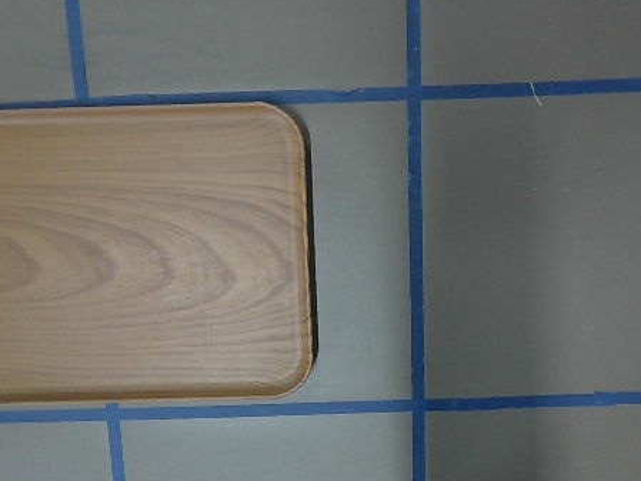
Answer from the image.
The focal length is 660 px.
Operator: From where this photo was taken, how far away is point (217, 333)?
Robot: ~0.514 m
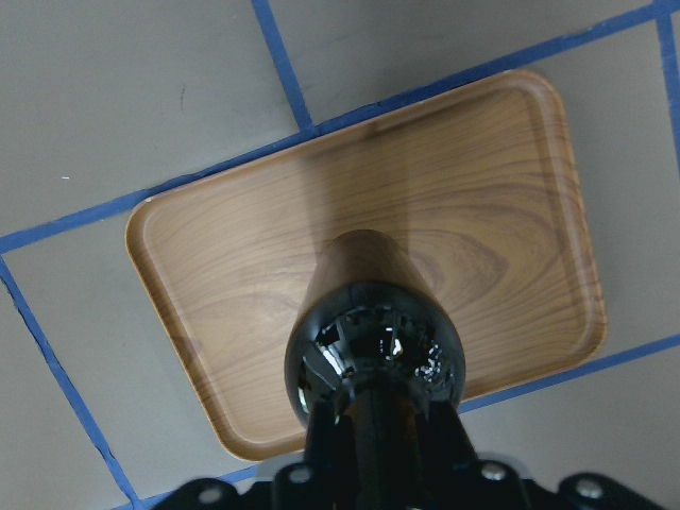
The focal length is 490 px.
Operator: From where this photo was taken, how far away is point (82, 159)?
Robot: ~0.331 m
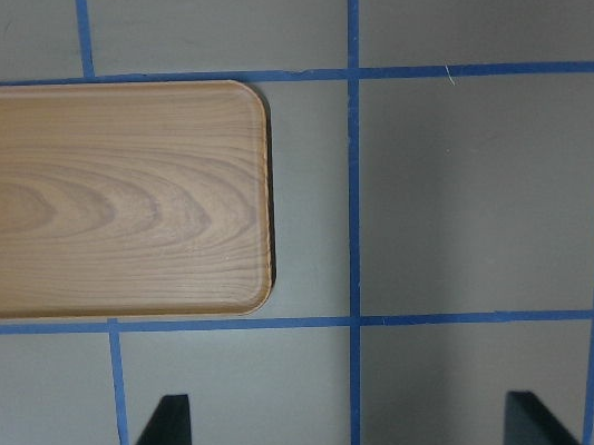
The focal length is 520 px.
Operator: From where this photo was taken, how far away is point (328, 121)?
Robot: ~0.478 m
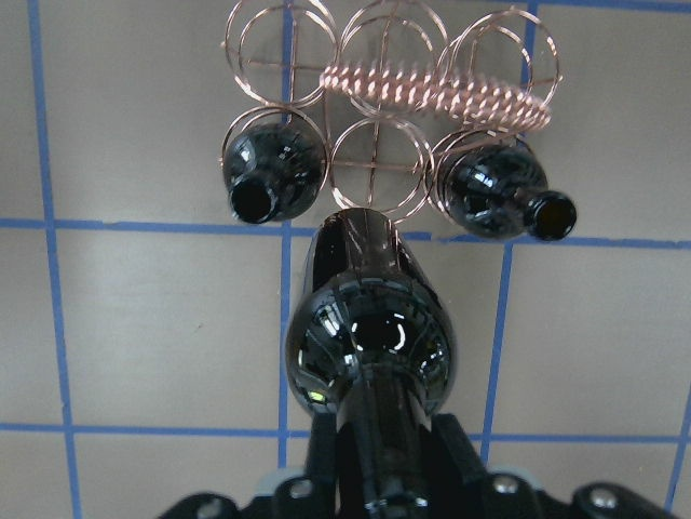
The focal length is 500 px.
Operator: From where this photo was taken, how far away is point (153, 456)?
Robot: ~0.586 m
